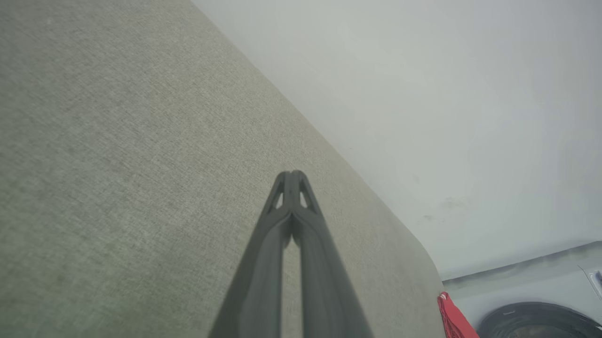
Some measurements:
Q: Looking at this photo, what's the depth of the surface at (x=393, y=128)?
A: Close to 66.5 centimeters.
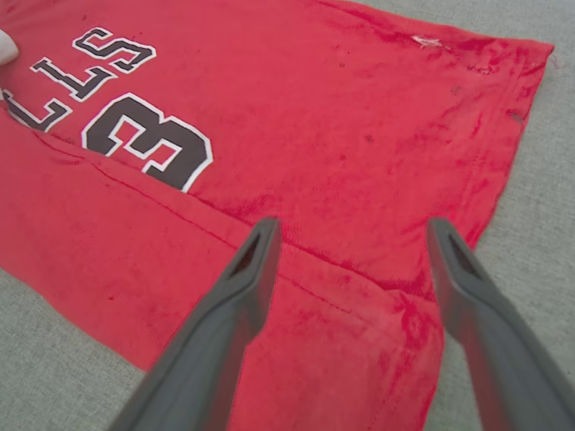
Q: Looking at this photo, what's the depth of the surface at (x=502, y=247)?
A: Close to 16.6 centimeters.
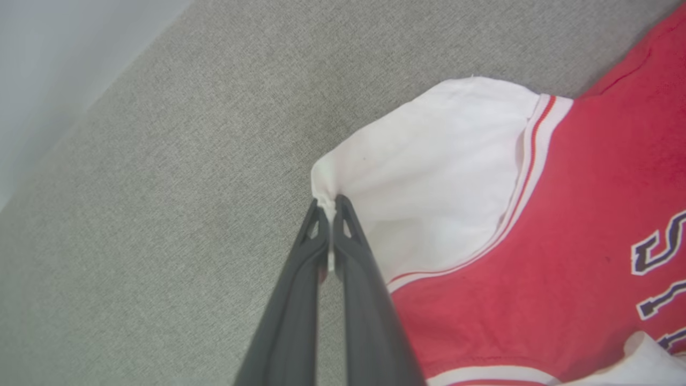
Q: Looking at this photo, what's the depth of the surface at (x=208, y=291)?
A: Close to 18.4 centimeters.
